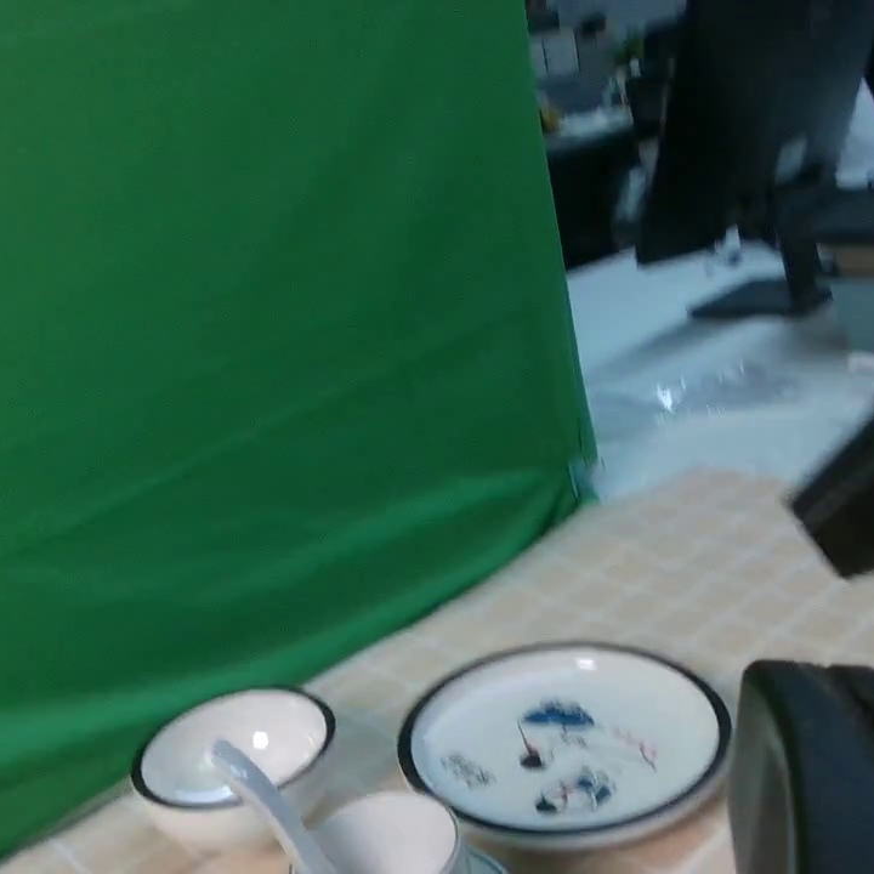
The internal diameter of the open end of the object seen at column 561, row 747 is 6.9 inches.
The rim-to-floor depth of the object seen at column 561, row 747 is 0.7 inches.
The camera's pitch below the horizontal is 18°.
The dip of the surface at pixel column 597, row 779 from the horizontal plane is 1°.
